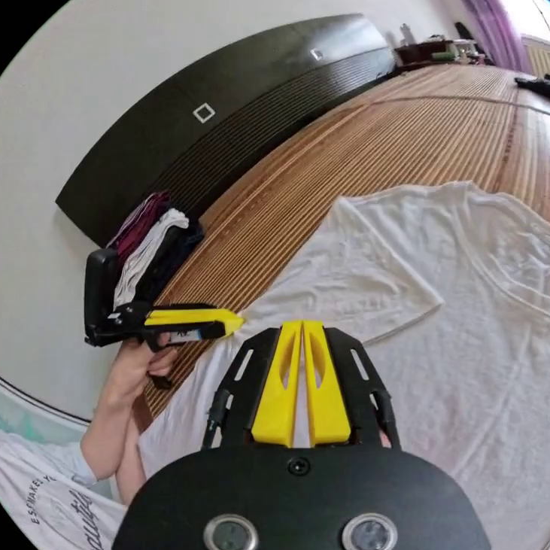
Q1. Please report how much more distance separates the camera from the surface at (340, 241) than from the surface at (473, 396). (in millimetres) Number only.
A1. 215

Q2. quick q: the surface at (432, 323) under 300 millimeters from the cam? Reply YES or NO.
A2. YES

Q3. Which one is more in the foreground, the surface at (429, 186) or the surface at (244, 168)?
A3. surface at (429, 186)

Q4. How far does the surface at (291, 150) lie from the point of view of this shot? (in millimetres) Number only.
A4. 782

